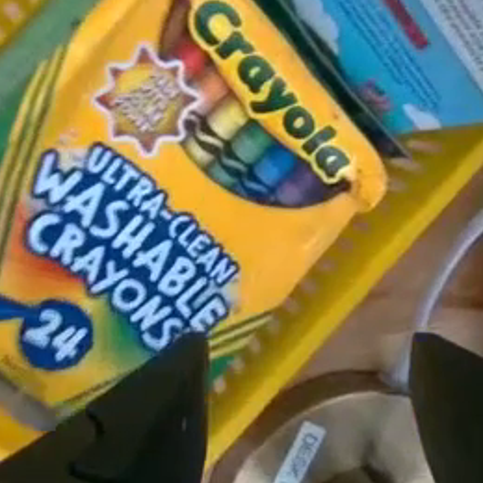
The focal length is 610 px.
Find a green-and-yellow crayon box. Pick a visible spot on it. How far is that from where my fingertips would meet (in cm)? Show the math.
Where the fingertips would meet: pixel (319, 360), depth ~ 10.9 cm
Green-and-yellow crayon box: pixel (175, 169), depth ~ 14.0 cm
Ahead = object depth - fingertip depth = 14.0 - 10.9 = 3.1 cm
Right of the fingertips ~ -3.0 cm
Down from the fingertips ~ -3.9 cm
Distance = sqrt(ahead**2 + right**2 + down**2) = sqrt(3.1**2 + (-3.0)**2 + (-3.9)**2) = 5.8 cm
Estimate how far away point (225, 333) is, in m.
0.155
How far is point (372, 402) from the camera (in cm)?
21.2
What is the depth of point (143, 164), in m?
0.137
